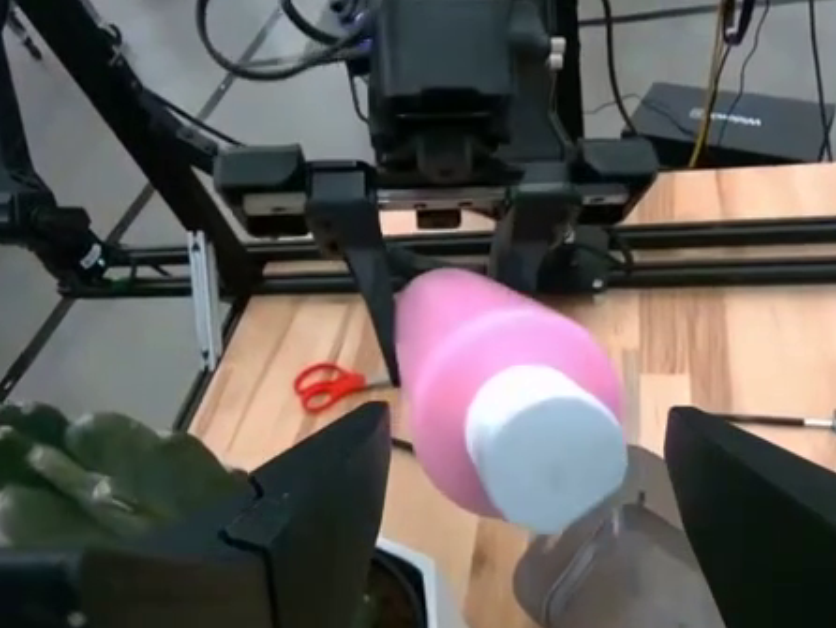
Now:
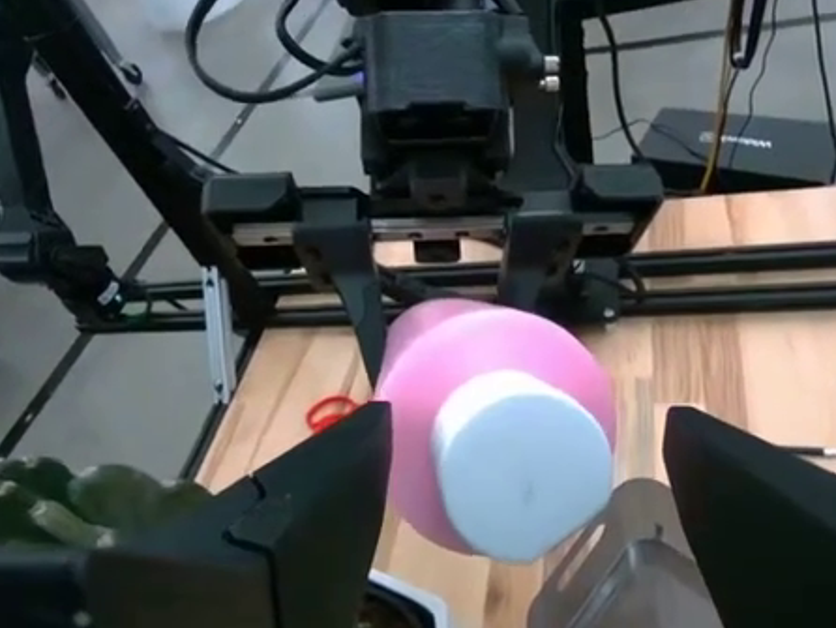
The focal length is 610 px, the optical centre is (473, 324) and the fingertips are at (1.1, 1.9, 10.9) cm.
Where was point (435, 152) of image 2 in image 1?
[441, 128]
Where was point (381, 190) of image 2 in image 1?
[386, 162]
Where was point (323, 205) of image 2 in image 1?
[332, 178]
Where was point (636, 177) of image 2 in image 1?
[633, 153]
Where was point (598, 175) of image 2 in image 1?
[597, 150]
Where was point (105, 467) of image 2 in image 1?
[101, 416]
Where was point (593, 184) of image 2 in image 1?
[592, 160]
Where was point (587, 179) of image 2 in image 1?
[586, 154]
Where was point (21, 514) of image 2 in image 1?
[18, 459]
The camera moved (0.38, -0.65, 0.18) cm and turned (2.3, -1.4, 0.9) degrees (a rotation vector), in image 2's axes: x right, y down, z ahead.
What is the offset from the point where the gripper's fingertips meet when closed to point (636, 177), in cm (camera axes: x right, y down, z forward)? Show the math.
Match in image 1: (633, 153)
Lens distortion: small
Corrected for the turn = (633, 153) rotated by (-2.3, 1.4, -0.9) degrees = (645, 176)
Shift in x = 645 - 636 = 9 px, too small to triangulate
Depth by eye ≈ 24.6 cm
Right of the camera = (x - centre x) × depth / focal length = (636 - 473) × 24.6 / 610 = 6.6 cm
Down from the camera = (y - centre y) × depth / focal length = (177 - 324) × 24.6 / 610 = -5.9 cm
Offset = (right, down, depth) - fingertips = (6.6, -5.9, 24.6) - (1.1, 1.9, 10.9) = (5.5, -7.8, 13.7) cm
Between the fingers? no
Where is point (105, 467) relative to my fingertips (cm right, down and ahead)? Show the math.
Match in image 1: (101, 416)
Lens distortion: small
Corrected for the turn = (101, 416) rotated by (-2.3, 1.4, -0.9) degrees = (120, 445)
Shift in y = 445 - 467 = -22 px
Pixels from centre = 445 - 324 = 121 px
Depth = (focal length × move down - pixels from centre × move ahead) / shift = (610 × (-0.65) - 121 × 0.18) / (-22) = (-396.5 - 21.78) / (-22) = -418.28 / (-22) = 19.0 cm
Right of the camera = (x - centre x) × depth / focal length = (105 - 473) × 19.0 / 610 = -11.5 cm
Down from the camera = (y - centre y) × depth / focal length = (467 - 324) × 19.0 / 610 = 4.5 cm
Offset = (right, down, depth) - fingertips = (-11.5, 4.5, 19.0) - (1.1, 1.9, 10.9) = (-12.6, 2.6, 8.1) cm
Between the fingers? no
